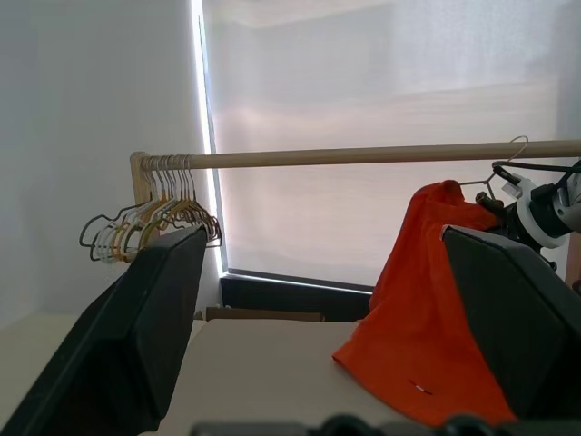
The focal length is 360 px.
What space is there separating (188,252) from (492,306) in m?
0.072

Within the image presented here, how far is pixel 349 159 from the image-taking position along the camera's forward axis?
0.631 meters

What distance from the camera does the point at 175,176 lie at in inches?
27.49

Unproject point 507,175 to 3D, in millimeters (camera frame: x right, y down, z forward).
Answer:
(280, -55, 459)

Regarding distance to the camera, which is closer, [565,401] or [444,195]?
[565,401]

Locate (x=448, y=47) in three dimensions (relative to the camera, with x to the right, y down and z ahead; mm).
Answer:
(528, -570, 1187)

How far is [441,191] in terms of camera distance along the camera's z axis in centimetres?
54.4

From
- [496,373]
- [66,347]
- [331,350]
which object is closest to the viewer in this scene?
[66,347]

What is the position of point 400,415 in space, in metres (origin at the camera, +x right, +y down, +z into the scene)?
(0.143, 0.257, 0.460)

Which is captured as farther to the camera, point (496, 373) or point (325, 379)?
point (325, 379)

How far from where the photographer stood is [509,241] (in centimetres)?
8.4

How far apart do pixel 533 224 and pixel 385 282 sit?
0.259 meters

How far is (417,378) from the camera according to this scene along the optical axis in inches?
20.05

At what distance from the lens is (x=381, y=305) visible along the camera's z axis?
595 millimetres

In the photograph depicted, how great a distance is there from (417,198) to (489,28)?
90.6cm

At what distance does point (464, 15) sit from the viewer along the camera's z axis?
1142 millimetres

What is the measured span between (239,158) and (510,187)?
17.01 inches

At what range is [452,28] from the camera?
116.5 cm

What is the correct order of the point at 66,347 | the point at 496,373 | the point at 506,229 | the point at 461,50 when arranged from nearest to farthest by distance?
1. the point at 66,347
2. the point at 496,373
3. the point at 506,229
4. the point at 461,50

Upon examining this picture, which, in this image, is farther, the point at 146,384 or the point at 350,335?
the point at 350,335

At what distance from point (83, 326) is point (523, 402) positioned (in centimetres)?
8.5

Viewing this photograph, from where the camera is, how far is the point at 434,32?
46.82 inches

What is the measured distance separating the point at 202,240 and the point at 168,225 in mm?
620
